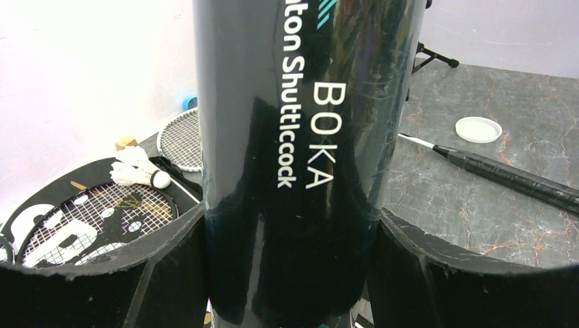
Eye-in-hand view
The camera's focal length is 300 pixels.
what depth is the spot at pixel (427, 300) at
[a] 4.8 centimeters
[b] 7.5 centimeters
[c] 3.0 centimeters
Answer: b
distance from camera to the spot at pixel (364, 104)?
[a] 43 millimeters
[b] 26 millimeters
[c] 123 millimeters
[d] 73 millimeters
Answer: d
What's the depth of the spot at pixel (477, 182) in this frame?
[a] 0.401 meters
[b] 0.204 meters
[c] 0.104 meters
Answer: a
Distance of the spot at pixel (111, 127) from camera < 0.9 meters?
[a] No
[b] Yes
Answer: b
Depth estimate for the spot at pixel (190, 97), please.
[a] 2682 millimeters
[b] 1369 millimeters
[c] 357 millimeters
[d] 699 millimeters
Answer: d
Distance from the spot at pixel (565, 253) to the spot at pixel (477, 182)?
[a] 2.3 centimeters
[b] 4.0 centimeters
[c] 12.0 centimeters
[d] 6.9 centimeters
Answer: c
